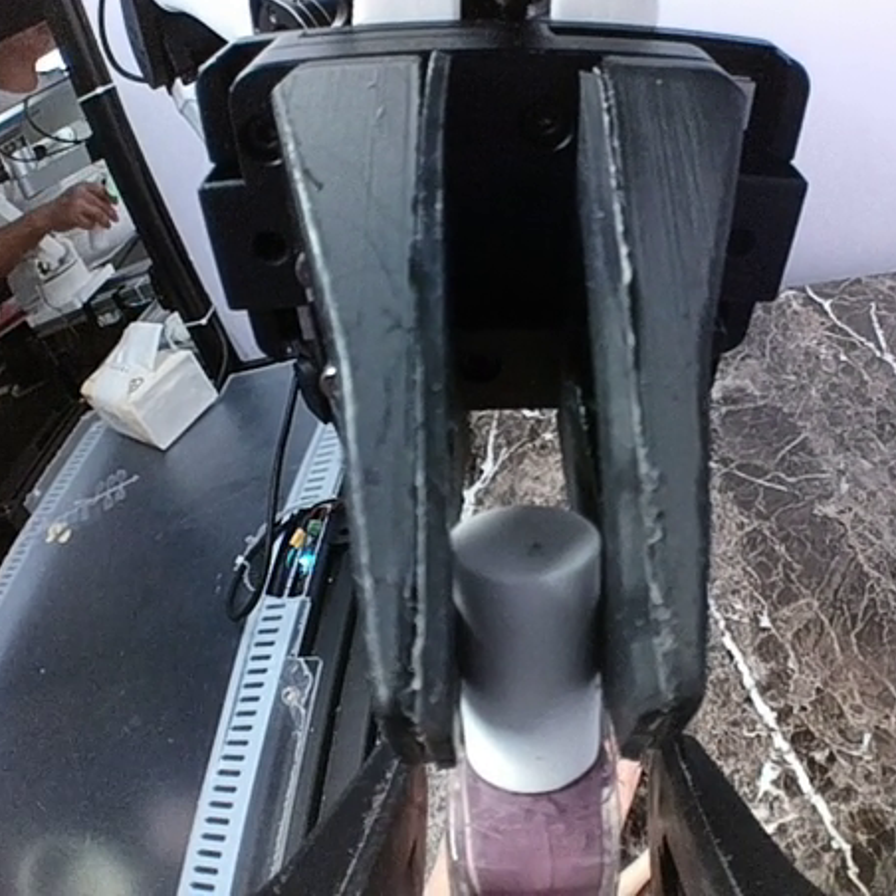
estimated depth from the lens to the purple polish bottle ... 2.7 in
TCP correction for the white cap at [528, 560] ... 0.0 in left, then 1.9 in up
